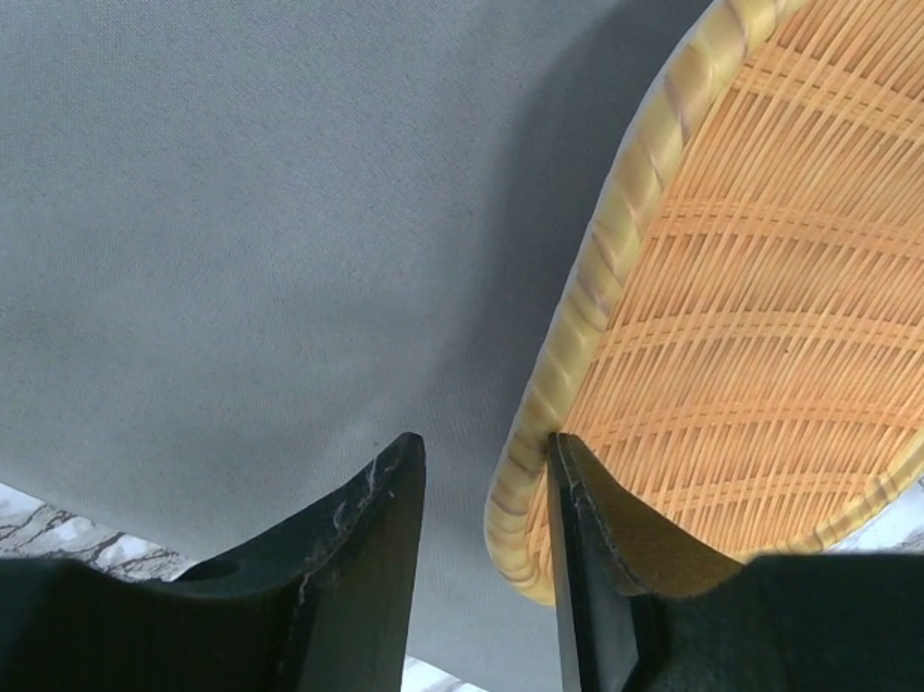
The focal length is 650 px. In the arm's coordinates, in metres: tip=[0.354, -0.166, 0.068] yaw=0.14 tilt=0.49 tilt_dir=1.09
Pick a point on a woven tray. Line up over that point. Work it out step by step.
Woven tray: pixel (864, 202)
Going straight down, the gripper lands at: (448, 362)
Gap right in the image ≈ 0.119 m
Gap up in the image ≈ 0.043 m
Image right, in the arm's axes = (cos(yaw), sin(yaw)) = (cos(0.14), sin(0.14)) = (0.990, 0.140)
Image up, in the arm's axes = (-sin(yaw), cos(yaw)) = (-0.140, 0.990)
Move = gap right × image right + gap up × image up = 0.119 × (0.990, 0.140) + 0.043 × (-0.140, 0.990) = (0.112, 0.059) m
Goal = tip + move = (0.354, -0.166) + (0.112, 0.059) = (0.466, -0.107) m
Distance to move = √(0.112² + 0.059²) = 0.127 m
Already lined up (within 0.02 m)? 0.127 ≥ 0.02, so no
